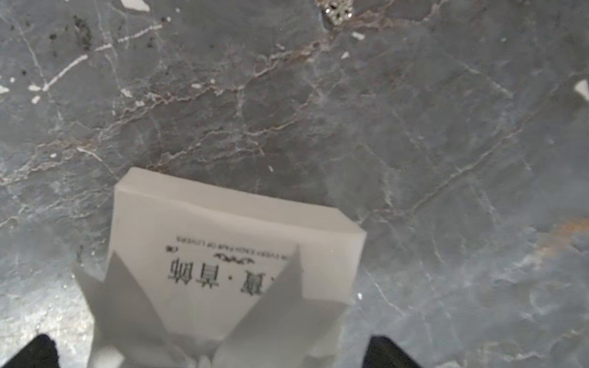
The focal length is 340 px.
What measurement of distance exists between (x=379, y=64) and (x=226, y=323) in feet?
0.303

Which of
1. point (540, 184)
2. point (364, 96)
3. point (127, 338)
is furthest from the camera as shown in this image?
point (540, 184)

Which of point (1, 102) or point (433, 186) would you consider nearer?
point (1, 102)

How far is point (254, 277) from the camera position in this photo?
99 mm

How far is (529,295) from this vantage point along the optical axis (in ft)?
0.526

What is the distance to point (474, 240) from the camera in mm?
148

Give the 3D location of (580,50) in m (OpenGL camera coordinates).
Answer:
(0.097, 0.045, -0.143)

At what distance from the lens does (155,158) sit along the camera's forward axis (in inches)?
4.29

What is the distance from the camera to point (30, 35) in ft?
0.294

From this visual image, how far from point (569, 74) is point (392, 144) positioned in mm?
67

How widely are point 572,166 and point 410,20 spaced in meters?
0.081

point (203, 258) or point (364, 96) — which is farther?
point (364, 96)

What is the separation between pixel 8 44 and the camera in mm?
88

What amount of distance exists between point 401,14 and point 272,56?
0.046 metres

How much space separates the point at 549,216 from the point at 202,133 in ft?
0.438

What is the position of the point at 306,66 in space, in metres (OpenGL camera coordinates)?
(0.003, 0.037, -0.117)

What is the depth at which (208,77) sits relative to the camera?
10.8 centimetres

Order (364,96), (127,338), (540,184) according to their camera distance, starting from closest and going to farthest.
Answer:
(127,338) < (364,96) < (540,184)

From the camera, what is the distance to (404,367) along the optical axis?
89mm

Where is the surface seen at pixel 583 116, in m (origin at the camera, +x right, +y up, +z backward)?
(0.101, 0.024, -0.149)

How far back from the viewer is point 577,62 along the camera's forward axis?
144 millimetres

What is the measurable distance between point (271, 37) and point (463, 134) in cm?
7.6

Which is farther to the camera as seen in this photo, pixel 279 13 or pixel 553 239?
pixel 553 239
